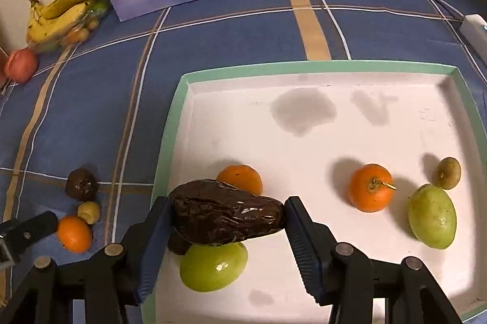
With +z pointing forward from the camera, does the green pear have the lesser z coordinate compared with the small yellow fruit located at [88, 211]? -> Yes.
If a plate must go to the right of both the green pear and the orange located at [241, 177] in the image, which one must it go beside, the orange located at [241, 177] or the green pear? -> The green pear.
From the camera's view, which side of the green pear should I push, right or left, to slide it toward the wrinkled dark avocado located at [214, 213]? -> Right.
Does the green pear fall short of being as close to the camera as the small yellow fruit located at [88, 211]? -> No.
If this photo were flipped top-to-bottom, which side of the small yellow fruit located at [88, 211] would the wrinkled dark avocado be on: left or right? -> Right.
